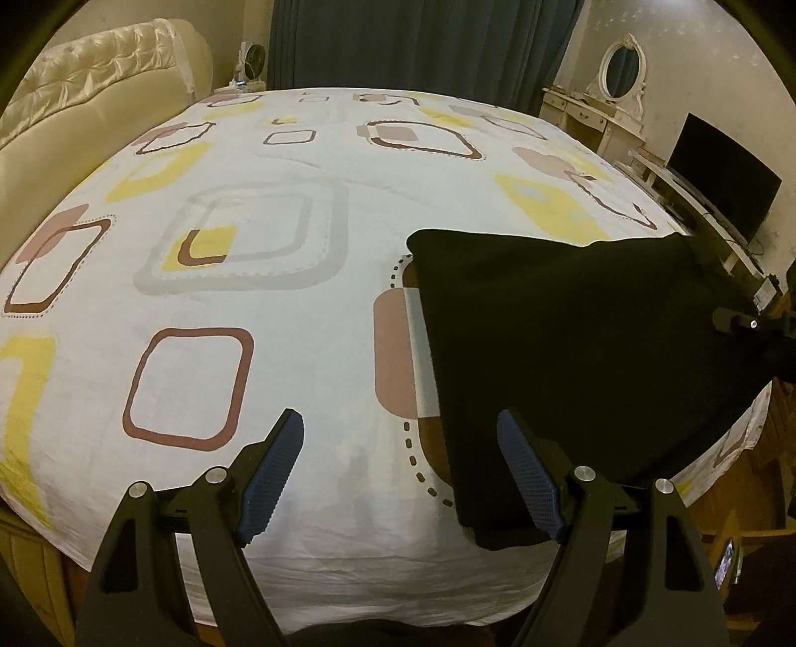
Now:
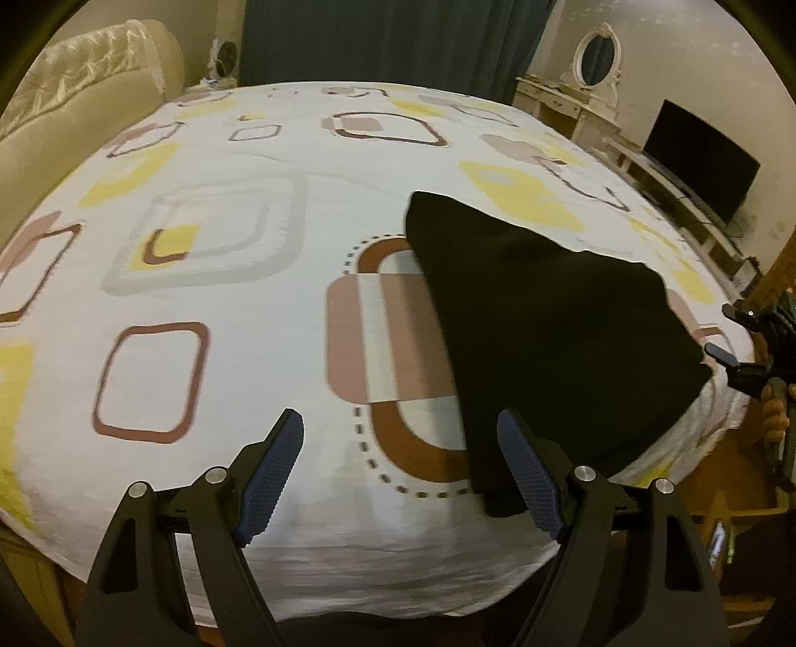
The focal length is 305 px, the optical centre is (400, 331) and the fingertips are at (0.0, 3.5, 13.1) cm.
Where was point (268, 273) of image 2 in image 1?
[313, 282]
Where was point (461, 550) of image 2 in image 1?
[499, 561]
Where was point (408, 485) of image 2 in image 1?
[452, 499]
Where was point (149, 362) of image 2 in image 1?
[187, 366]
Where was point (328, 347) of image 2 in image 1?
[376, 361]
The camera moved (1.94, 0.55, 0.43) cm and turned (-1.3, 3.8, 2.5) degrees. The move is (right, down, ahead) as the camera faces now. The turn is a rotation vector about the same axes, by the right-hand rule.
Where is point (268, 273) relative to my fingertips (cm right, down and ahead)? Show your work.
Match in image 1: (313, 282)
Lens distortion: too large to triangulate
Depth ≈ 24.2 cm
Right of the camera ≈ -11.3 cm
Down from the camera ≈ -5.0 cm
From the fingertips = (right, down, depth) - fingertips = (-11.3, -5.0, 24.2) - (0.0, 3.5, 13.1) = (-11.3, -8.5, 11.1) cm
Between the fingers? no
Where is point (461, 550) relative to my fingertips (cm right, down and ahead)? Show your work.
Match in image 1: (499, 561)
Lens distortion: too large to triangulate
Depth ≈ 13.8 cm
Right of the camera ≈ 3.5 cm
Down from the camera ≈ 12.5 cm
From the fingertips = (right, down, depth) - fingertips = (3.5, 12.5, 13.8) - (0.0, 3.5, 13.1) = (3.5, 9.0, 0.7) cm
Between the fingers? no
